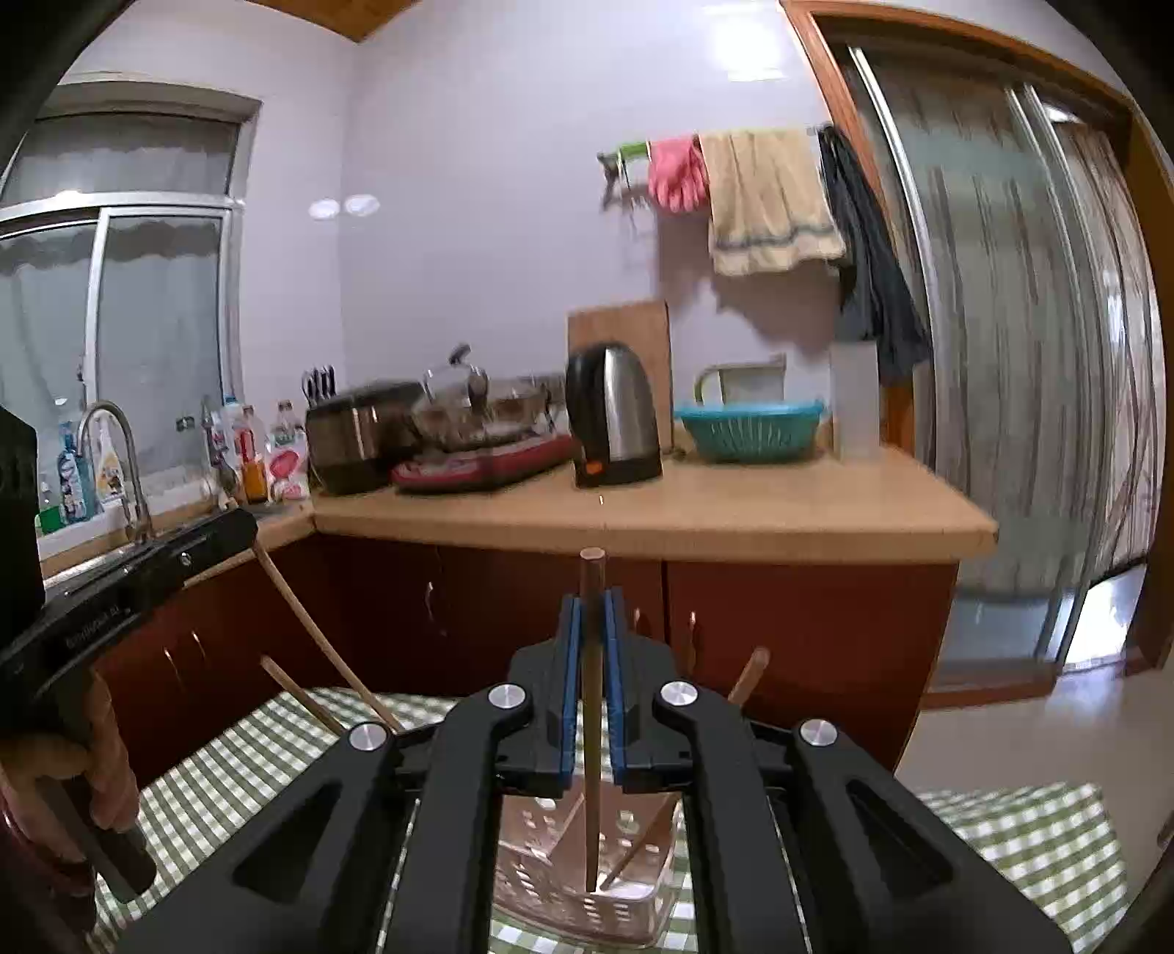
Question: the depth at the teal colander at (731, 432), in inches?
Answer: About 28.9 in.

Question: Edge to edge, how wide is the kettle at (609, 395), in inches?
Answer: About 5.3 in.

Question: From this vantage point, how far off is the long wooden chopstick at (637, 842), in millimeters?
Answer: About 198 mm.

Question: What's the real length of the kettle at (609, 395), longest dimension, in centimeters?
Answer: About 22.1 cm.

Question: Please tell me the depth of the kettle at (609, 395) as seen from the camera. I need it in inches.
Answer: About 26.3 in.

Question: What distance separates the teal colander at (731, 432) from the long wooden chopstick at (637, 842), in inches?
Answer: About 25.6 in.

